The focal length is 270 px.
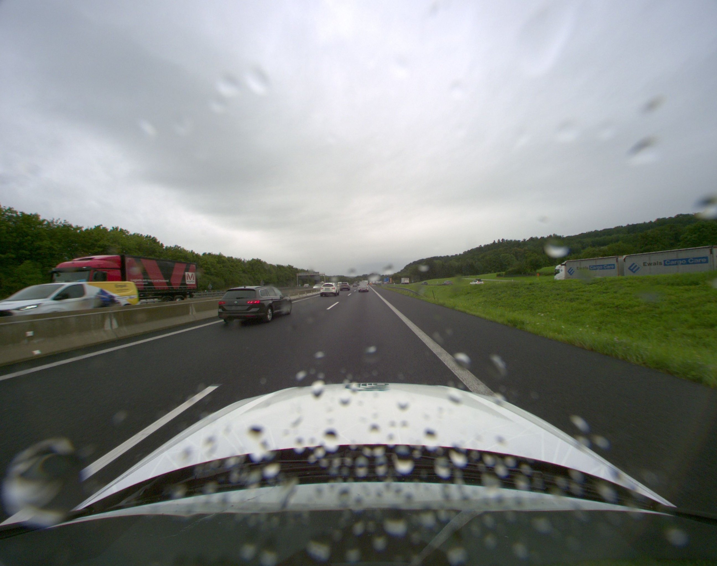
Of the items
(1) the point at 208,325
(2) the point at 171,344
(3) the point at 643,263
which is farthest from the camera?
(3) the point at 643,263

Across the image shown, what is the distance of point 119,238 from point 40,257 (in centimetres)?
1367

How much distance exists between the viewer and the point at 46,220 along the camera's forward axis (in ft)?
139

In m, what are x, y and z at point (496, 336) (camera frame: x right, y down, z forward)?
(3.65, 1.50, 7.34)

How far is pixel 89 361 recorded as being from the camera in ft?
18.3

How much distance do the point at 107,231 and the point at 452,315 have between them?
66452 millimetres

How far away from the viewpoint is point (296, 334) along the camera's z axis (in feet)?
26.7

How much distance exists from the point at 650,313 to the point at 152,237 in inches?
3339

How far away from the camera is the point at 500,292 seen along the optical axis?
20.3 metres

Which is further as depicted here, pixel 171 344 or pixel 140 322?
pixel 140 322

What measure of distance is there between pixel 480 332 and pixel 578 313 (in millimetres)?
6440

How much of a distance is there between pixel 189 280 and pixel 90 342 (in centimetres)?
1898

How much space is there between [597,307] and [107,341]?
1712 centimetres

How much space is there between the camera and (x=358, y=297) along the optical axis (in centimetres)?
2892

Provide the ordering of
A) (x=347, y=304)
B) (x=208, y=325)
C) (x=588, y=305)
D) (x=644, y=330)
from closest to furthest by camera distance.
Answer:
(x=644, y=330) < (x=208, y=325) < (x=588, y=305) < (x=347, y=304)

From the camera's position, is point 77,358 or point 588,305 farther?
point 588,305

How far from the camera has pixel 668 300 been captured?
30.9 ft

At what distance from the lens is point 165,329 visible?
928 centimetres

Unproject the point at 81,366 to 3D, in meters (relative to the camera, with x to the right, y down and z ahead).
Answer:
(-5.37, 1.60, 5.11)

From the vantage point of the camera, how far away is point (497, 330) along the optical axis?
821cm

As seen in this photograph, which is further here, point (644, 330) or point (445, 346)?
point (644, 330)

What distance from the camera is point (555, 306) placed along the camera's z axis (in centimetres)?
1286

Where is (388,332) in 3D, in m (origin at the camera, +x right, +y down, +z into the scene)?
(0.77, 1.56, 8.23)
